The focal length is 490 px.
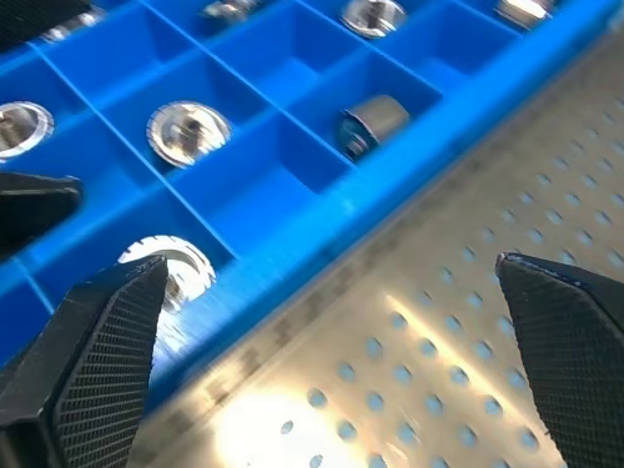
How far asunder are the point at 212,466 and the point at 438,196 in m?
0.146

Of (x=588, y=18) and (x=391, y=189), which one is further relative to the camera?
(x=588, y=18)

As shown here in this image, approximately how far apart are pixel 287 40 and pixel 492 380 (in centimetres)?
19.5

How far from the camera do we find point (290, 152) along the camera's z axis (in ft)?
0.742

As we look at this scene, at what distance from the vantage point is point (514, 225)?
0.784 feet

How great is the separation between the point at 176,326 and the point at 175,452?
6.6 centimetres

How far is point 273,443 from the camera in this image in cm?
18.5

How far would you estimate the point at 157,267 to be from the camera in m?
0.095

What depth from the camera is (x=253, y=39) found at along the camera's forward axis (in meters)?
0.248

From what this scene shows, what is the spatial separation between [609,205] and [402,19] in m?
0.142

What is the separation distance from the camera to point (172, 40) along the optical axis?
0.801 feet

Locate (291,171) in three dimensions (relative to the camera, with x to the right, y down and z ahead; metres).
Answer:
(-0.010, -0.030, 0.235)

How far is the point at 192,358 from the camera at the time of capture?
0.459 ft

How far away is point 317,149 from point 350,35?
0.228ft

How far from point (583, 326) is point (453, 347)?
0.134 meters

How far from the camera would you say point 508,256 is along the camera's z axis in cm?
10.3

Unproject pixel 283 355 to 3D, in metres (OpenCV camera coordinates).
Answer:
(-0.012, 0.049, 0.200)

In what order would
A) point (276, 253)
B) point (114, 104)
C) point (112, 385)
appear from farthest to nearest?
point (114, 104), point (276, 253), point (112, 385)

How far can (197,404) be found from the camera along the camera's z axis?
0.168 m

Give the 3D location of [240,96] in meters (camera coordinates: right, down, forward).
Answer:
(-0.034, -0.065, 0.229)

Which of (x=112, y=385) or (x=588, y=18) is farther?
(x=588, y=18)

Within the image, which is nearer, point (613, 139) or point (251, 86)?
point (251, 86)

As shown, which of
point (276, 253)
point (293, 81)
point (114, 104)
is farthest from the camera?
point (293, 81)
